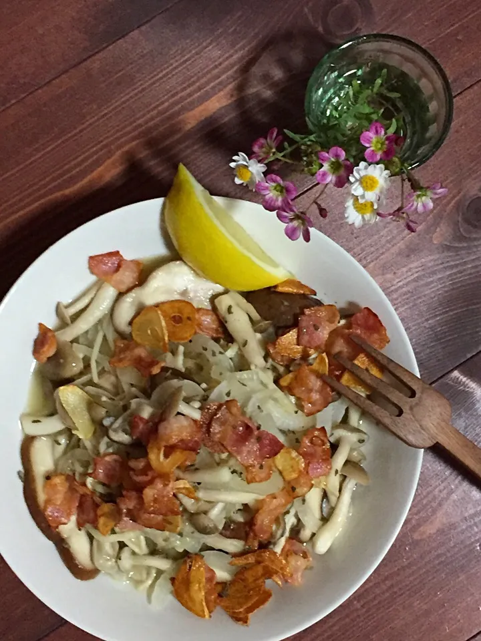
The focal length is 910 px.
Q: camera to the lemon wedge distance pls
Answer in inches. Tell me briefly.
A: Approximately 17.1 inches.
Q: For the log: distance between the salad located at [194, 433] and the lemon wedge located at [216, 239]? Answer in inches. Answer in a sentence.
A: My estimate is 3.7 inches.
Q: Say the depth of the surface at [395, 340]. Answer in inches. Tell me briefly.
A: Around 17.9 inches.
Q: I want to know how far the crispy bacon piece located at [242, 435] is from the green glass tumbler located at [401, 80]. Answer in inches. Tell me briefly.
A: Around 7.8 inches, point to point.
